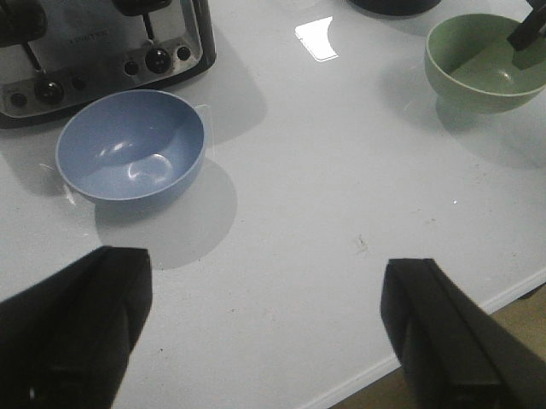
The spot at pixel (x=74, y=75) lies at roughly 43 centimeters from the camera.
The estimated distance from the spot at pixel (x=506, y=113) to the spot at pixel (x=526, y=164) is 7 centimeters.
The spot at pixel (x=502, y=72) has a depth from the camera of 48 centimeters.
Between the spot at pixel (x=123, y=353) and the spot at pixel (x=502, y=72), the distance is 52 centimeters.
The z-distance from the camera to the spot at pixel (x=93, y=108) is 41 centimeters.
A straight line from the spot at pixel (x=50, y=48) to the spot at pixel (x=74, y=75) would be 4 centimeters long.
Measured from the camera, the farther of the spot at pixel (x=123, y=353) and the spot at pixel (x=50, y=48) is the spot at pixel (x=50, y=48).
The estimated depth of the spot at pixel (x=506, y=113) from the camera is 49 centimeters.
